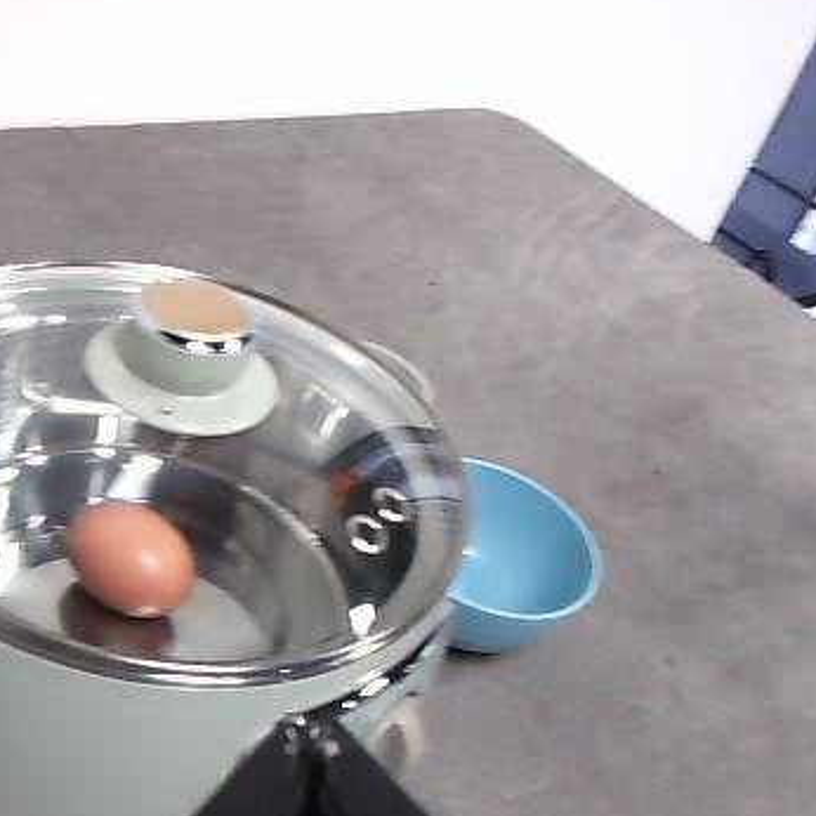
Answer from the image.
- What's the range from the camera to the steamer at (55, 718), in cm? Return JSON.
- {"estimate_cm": 33.0}
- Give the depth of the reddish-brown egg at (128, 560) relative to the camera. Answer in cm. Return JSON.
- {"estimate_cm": 42.8}
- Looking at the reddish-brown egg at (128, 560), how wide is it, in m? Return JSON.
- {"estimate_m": 0.056}
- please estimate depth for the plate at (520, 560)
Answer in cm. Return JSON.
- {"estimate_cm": 58.1}
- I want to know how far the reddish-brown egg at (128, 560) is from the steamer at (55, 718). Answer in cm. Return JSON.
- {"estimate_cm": 10.8}
